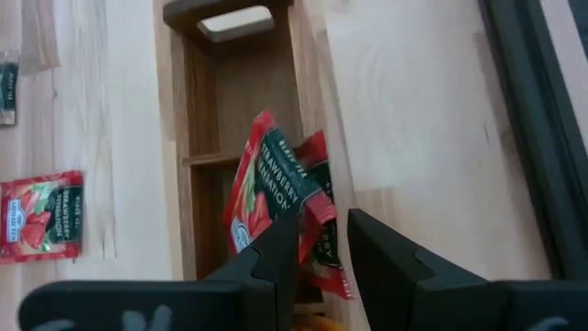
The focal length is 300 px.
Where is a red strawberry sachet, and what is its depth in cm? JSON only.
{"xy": [41, 200], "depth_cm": 23.0}
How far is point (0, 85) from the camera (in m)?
0.254
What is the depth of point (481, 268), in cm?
16.7
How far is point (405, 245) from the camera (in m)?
0.075
